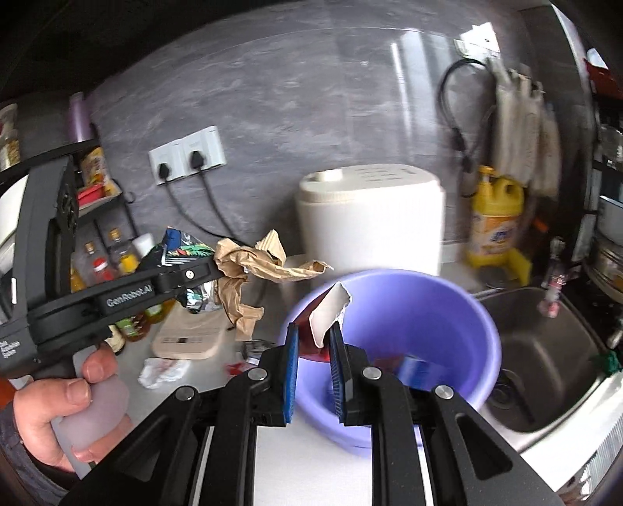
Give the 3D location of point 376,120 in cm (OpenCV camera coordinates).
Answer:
(12.7, -28.6, 39.2)

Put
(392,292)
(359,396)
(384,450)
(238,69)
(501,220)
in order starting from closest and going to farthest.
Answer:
(384,450)
(359,396)
(392,292)
(238,69)
(501,220)

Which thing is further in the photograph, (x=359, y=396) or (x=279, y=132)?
(x=279, y=132)

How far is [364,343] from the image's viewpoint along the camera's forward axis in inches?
12.06

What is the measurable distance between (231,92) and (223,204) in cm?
24.3

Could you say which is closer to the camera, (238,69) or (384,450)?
(384,450)

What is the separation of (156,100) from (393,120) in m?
0.509

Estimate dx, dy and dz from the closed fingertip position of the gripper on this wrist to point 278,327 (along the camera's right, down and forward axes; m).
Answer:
(-0.064, 0.080, 0.320)

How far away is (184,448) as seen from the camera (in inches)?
1.68

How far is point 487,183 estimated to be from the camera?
15.24 inches

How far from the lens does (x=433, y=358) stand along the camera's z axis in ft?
0.869

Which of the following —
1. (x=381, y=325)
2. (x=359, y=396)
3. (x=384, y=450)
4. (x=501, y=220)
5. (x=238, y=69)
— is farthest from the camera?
(x=501, y=220)

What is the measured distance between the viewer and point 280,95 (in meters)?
0.369

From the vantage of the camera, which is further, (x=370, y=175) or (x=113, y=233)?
(x=113, y=233)

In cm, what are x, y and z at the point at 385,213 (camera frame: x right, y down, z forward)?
(8.3, -6.0, 25.5)

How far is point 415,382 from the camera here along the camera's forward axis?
21.6cm

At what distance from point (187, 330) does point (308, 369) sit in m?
0.334

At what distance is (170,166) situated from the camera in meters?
0.421

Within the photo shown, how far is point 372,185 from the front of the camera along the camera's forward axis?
26.0 centimetres

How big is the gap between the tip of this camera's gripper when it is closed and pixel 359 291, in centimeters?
15.4

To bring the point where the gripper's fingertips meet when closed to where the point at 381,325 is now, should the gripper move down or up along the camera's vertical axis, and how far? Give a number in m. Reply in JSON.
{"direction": "down", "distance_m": 0.039}

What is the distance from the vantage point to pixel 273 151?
428 mm

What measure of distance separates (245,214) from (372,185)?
0.317m

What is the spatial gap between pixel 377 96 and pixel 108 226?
739 mm

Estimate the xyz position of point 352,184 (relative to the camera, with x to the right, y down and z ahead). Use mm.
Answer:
(50, -101, 280)

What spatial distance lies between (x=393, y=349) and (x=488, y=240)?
35.9 centimetres

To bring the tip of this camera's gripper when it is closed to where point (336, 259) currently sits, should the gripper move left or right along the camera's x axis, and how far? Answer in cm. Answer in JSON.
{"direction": "right", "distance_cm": 2.9}
